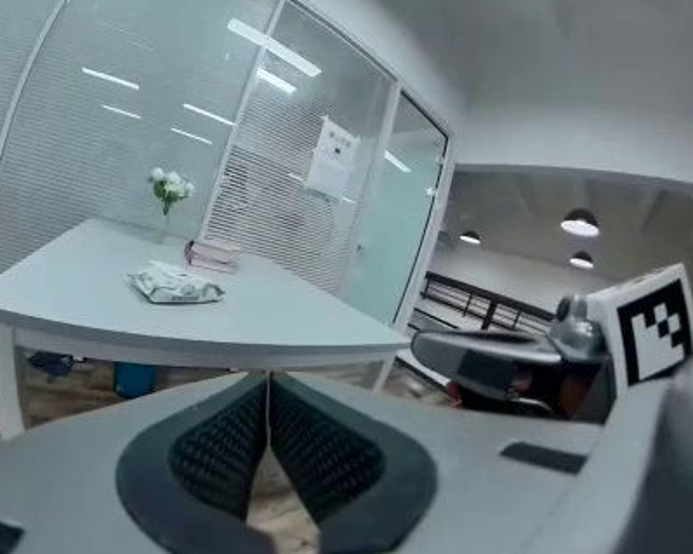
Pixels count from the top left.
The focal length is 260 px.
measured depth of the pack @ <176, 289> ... 44.0 centimeters
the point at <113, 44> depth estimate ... 61.0 centimeters
